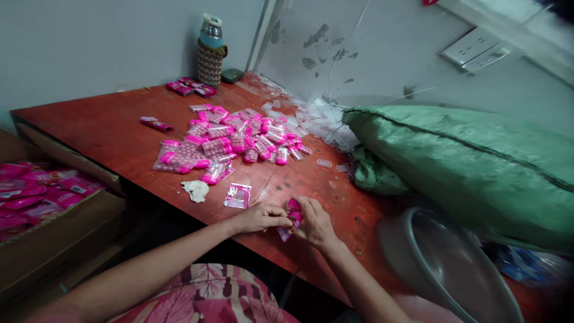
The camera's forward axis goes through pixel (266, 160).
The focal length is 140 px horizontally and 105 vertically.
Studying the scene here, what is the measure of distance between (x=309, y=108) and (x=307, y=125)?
21.0 centimetres

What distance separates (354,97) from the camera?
0.723 m

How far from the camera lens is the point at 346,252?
261 mm

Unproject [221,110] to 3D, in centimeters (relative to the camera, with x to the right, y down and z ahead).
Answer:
(-14.6, -21.4, 45.1)

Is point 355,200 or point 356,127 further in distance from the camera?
point 356,127

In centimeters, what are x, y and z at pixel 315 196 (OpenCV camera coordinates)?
(14.8, 14.5, 42.4)

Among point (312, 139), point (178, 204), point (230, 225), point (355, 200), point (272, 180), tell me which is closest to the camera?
point (230, 225)

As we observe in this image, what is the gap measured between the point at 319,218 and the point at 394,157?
0.391 meters

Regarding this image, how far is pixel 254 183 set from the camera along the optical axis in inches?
14.69

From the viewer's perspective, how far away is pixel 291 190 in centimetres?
40.7

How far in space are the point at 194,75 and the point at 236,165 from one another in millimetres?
509

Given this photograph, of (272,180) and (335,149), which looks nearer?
(272,180)

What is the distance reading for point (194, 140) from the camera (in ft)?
1.152

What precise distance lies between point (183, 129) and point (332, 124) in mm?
652

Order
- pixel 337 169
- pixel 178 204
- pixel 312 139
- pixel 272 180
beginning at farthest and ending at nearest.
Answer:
pixel 312 139 > pixel 337 169 > pixel 272 180 > pixel 178 204

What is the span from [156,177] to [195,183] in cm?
8.2

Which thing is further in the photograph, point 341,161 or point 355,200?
point 341,161

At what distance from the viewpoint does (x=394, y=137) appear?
45.0 centimetres

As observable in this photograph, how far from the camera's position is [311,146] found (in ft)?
1.891

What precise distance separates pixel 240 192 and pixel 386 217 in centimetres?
51.1

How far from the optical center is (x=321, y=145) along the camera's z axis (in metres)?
0.609

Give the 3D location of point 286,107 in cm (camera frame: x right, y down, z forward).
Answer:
(9.5, -34.8, 68.7)

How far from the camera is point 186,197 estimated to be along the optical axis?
29.9 centimetres
